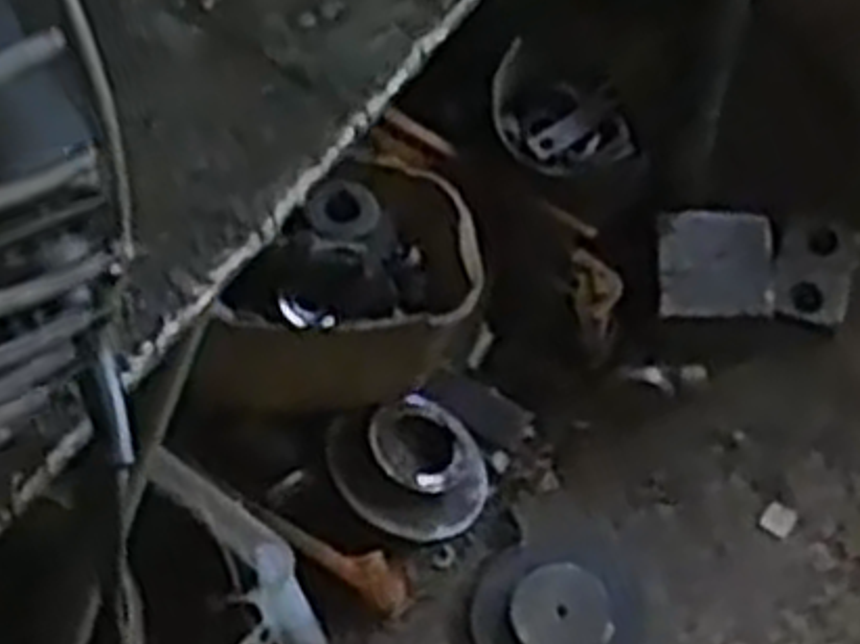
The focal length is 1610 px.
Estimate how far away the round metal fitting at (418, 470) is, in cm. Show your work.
Opposite edges: (325, 470), (488, 470)
Physical size ≈ 13.3 cm
Size in the image = 488 - 325 = 163 px
Distance = focal length · physical size / size in the image = 1610 · 13.3 / 163 = 131.4 cm
